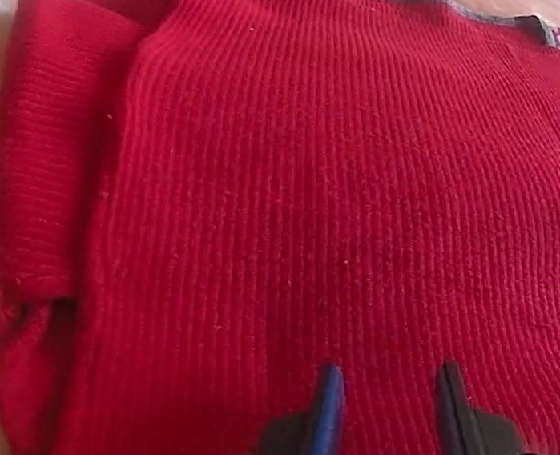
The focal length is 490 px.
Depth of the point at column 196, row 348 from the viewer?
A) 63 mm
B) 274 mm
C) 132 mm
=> C
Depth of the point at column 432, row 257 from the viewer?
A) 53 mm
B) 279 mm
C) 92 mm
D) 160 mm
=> D
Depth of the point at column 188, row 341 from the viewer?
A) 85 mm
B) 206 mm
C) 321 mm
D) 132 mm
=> D
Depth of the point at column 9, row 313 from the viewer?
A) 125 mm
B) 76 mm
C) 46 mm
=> A
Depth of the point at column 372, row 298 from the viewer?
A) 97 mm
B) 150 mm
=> B
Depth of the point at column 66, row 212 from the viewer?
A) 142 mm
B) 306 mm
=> A
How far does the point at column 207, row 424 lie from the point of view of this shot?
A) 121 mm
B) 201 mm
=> A
